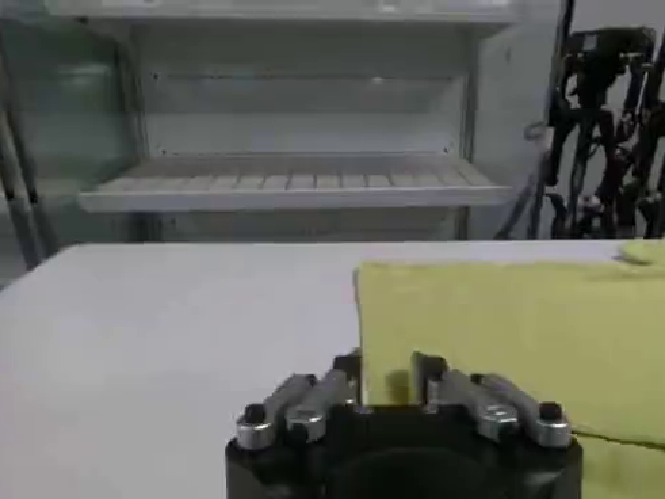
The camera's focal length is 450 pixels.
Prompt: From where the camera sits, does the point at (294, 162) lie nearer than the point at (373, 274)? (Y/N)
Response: N

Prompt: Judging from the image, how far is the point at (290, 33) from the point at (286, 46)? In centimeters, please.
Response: 3.5

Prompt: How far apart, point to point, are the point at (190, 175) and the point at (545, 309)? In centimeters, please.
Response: 90.2

